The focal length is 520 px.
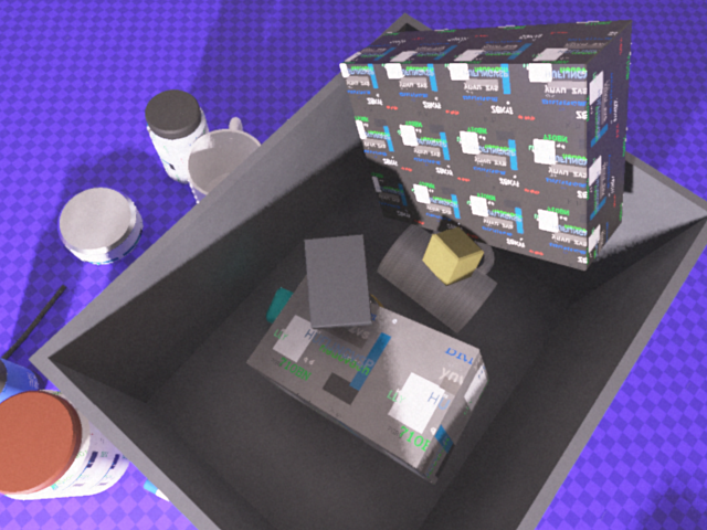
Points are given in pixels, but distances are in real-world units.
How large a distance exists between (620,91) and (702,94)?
52.6cm

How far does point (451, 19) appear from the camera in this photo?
2.490ft

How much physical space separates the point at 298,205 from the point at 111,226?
8.42 inches

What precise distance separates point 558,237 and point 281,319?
0.755ft

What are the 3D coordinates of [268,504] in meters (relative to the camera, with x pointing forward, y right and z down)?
(0.493, -0.082, 0.230)

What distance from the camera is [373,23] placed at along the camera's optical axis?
29.30 inches

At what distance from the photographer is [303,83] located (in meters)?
0.694

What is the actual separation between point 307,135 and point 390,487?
0.344 meters

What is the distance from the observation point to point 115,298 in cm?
34.1

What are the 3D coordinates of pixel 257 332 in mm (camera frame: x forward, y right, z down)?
(556, -104, 74)

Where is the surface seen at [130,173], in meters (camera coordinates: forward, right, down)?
(0.620, -0.273, -0.111)

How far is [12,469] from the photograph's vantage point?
1.198 feet

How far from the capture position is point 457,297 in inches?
20.62

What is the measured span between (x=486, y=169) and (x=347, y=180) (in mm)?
242

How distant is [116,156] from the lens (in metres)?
0.628

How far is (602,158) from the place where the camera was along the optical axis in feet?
1.132

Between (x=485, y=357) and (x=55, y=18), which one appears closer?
(x=485, y=357)

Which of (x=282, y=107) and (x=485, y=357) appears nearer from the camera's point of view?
(x=485, y=357)

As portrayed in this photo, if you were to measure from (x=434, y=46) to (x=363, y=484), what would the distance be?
39.8 centimetres

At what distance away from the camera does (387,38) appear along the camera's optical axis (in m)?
0.432
